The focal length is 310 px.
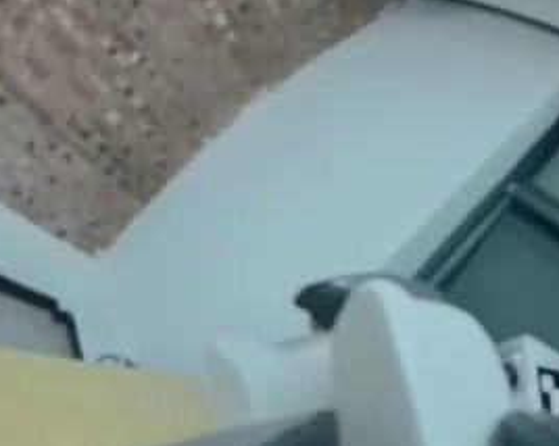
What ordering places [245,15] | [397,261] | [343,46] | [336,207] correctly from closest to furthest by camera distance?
[397,261] → [336,207] → [245,15] → [343,46]

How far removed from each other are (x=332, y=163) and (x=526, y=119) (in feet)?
2.532

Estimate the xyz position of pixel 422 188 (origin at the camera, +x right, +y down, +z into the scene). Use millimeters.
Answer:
(458, -124, 970)

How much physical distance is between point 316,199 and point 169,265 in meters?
0.663

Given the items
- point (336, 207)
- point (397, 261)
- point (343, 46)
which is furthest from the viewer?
point (343, 46)

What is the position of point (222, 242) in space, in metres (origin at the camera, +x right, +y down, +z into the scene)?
(-0.219, 0.073, 1.278)

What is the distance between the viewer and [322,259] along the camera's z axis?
40.15 inches

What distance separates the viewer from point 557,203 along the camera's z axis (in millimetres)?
925

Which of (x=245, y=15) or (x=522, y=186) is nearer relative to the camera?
(x=522, y=186)

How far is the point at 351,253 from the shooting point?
0.977 meters

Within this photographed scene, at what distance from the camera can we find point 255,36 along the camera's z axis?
1.465 meters

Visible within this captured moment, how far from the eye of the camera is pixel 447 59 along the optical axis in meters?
1.253

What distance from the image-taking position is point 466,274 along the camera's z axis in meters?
1.107

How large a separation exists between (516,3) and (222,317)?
1972 millimetres

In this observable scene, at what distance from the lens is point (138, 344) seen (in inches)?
49.35

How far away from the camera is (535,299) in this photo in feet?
2.983

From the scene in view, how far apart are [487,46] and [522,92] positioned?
0.389m

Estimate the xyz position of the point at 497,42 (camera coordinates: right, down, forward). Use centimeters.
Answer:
(95.1, -93.5, 118.2)

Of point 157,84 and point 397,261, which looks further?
point 157,84

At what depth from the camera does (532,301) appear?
910mm

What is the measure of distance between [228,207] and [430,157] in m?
0.816

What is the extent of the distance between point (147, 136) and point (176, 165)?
8.22 inches
